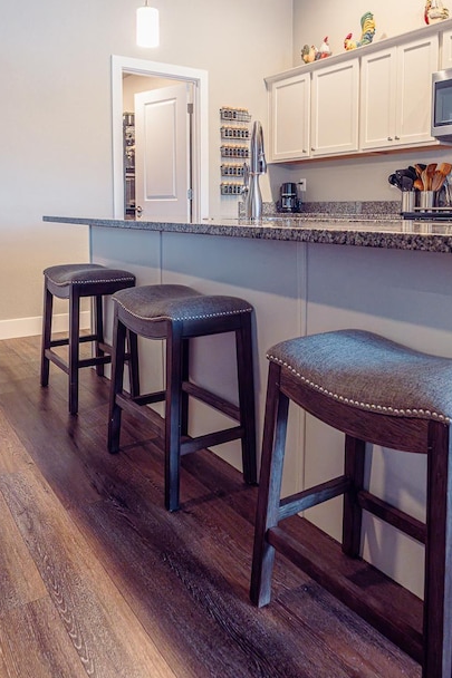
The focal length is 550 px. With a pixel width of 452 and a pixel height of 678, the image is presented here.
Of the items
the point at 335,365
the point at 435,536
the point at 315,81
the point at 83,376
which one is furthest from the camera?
the point at 315,81

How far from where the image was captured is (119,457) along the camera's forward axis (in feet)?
6.96

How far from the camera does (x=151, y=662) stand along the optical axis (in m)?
1.18

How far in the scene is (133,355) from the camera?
8.23 feet

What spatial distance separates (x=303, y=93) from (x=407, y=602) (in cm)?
437

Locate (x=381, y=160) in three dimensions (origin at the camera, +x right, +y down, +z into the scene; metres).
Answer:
(1.26, -1.46, 4.48)

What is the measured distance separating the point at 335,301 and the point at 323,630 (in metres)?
0.78

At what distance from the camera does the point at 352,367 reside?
3.52 feet

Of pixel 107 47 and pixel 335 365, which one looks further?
pixel 107 47

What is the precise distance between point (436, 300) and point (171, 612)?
93 centimetres

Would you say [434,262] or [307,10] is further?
[307,10]

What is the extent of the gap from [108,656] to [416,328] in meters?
0.97

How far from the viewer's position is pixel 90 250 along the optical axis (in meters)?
3.13

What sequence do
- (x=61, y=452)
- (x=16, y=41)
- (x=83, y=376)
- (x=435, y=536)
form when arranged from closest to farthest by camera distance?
1. (x=435, y=536)
2. (x=61, y=452)
3. (x=83, y=376)
4. (x=16, y=41)

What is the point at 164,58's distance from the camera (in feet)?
14.6

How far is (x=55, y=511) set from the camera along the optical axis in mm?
1747

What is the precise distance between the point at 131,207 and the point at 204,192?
3.66 feet

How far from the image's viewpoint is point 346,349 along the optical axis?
3.85 ft

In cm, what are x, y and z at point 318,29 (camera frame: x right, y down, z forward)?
(83, -277, 484)

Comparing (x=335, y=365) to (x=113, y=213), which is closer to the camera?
(x=335, y=365)

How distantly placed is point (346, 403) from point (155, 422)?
945 mm

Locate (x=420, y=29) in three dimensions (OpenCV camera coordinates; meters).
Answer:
(1.31, -2.10, 3.68)

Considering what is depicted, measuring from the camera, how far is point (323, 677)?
1155mm
